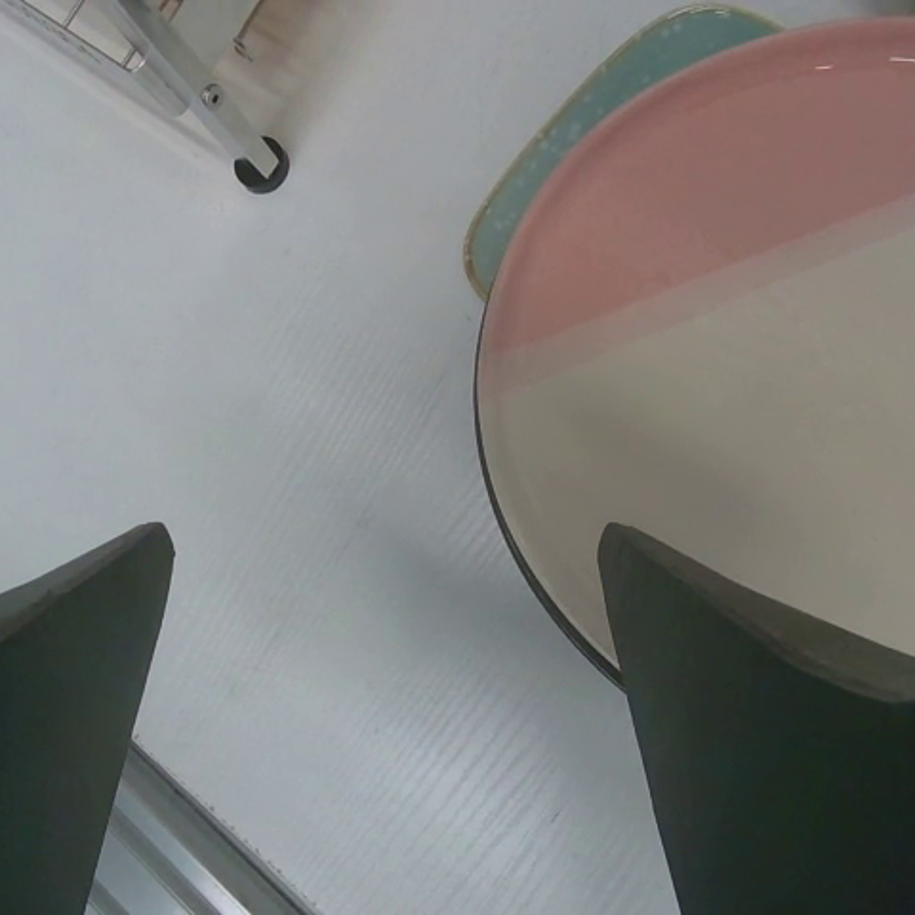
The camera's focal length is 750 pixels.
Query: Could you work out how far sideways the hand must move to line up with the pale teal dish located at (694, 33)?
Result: Right 10.7 cm.
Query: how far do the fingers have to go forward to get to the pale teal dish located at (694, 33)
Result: 19.5 cm.
